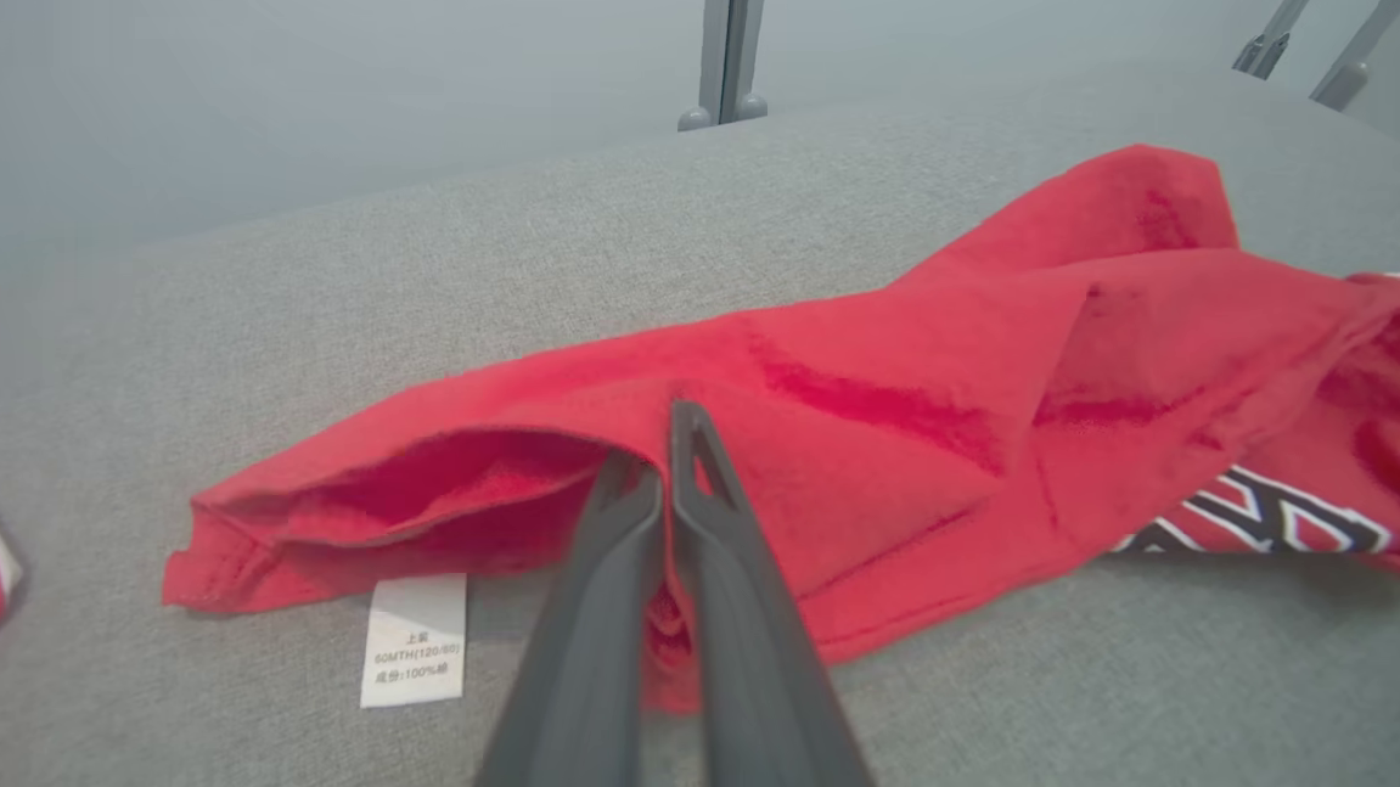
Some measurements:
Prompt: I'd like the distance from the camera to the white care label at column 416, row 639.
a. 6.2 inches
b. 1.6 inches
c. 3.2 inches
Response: a.

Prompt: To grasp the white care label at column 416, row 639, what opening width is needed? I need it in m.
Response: 0.027 meters

